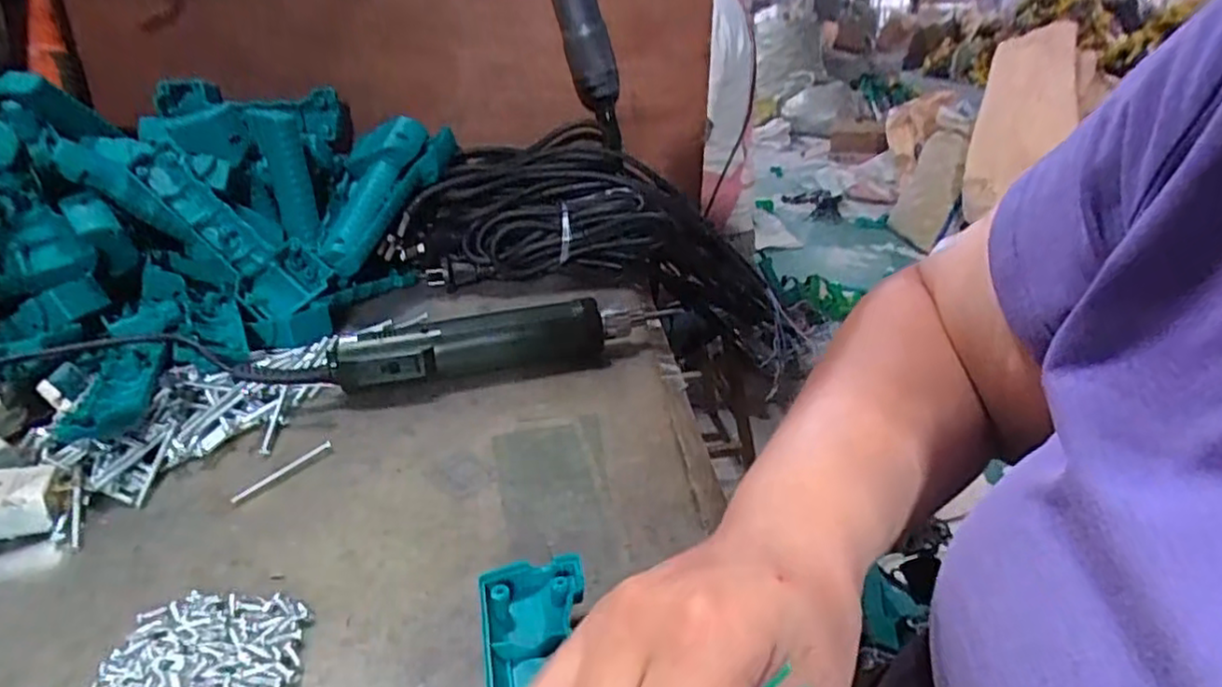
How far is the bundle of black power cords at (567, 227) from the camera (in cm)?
66.3
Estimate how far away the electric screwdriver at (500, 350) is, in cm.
48.5
